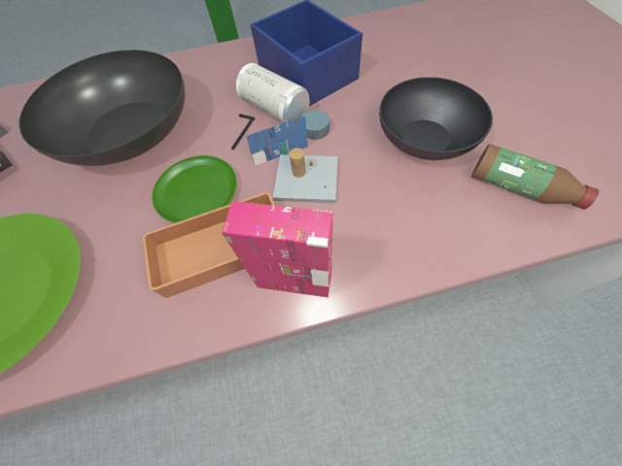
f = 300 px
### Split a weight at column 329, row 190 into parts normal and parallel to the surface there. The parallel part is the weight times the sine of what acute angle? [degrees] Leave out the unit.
1

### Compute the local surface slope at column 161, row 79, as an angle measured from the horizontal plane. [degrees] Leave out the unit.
47

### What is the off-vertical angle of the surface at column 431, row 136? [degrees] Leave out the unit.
90

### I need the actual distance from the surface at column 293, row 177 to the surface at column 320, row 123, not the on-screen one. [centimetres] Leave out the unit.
11

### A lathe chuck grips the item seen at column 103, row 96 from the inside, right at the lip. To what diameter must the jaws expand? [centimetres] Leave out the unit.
26

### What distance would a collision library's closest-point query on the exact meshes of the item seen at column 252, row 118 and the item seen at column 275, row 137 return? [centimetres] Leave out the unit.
4

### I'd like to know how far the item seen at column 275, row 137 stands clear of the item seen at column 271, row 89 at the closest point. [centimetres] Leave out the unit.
3

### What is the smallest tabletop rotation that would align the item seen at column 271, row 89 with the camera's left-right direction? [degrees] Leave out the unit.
40

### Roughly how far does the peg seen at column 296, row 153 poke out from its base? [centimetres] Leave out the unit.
4

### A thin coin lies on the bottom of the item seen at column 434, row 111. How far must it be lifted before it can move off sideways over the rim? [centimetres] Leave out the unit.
5

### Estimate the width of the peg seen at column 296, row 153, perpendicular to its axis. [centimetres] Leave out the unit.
2

